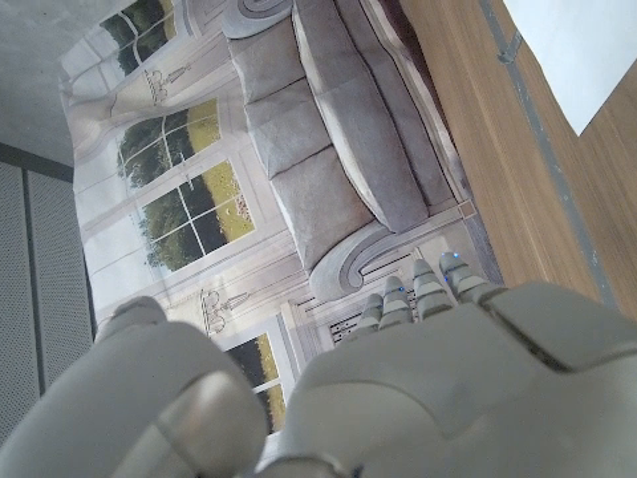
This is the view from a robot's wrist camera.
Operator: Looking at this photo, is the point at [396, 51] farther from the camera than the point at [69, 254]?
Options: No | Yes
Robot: No
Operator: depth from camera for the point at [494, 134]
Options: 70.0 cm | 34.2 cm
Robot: 34.2 cm
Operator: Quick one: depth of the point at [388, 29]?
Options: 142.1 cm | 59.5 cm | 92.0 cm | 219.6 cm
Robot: 59.5 cm
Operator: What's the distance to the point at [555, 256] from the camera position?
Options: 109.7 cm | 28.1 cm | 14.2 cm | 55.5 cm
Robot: 28.1 cm
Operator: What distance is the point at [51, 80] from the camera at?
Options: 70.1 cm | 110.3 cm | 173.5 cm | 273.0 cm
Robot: 110.3 cm
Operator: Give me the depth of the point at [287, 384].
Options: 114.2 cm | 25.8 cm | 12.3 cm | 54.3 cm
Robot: 54.3 cm
